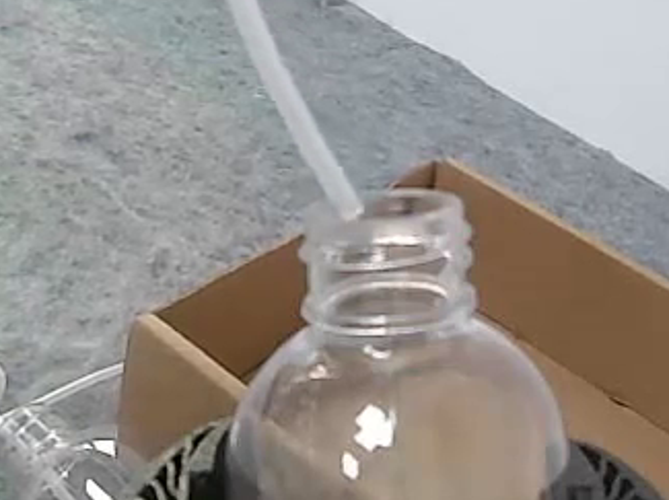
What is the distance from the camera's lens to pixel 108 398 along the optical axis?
0.939 ft

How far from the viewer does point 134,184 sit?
37.9cm

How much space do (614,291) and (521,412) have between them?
21.8 cm

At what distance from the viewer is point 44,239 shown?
0.34 metres

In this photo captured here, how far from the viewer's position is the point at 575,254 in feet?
1.05

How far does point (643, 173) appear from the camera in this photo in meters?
0.49

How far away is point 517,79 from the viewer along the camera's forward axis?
0.53m

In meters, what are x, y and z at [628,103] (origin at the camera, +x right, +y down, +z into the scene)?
(0.158, -0.079, 0.487)

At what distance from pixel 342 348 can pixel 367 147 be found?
33.7 cm

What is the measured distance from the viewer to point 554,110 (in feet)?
1.69

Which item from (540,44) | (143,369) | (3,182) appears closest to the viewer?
(143,369)

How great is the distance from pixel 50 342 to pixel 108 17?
242 mm

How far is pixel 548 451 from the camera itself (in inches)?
4.40

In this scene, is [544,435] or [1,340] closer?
[544,435]

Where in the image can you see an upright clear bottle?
(394, 474)

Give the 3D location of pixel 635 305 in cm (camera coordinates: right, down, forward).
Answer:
(10.4, 1.9, 31.3)

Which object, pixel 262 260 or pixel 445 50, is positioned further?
pixel 445 50
